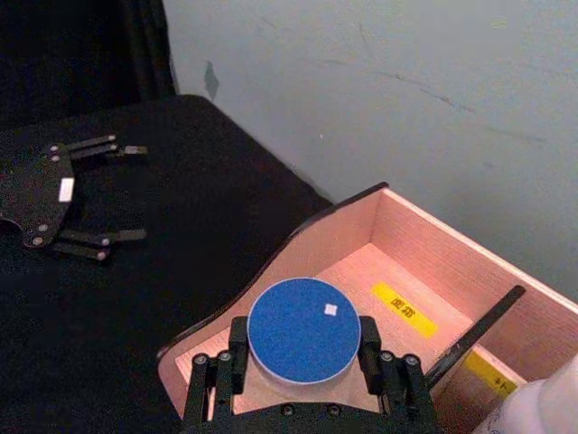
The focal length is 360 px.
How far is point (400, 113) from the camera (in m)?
0.33
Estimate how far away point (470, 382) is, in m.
0.18
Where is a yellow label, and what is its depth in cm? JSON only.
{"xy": [384, 291], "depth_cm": 25.4}
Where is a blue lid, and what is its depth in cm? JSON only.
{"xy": [303, 329], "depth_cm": 14.8}
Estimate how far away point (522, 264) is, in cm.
27.9
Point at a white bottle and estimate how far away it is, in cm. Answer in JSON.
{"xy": [543, 407], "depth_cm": 11.4}
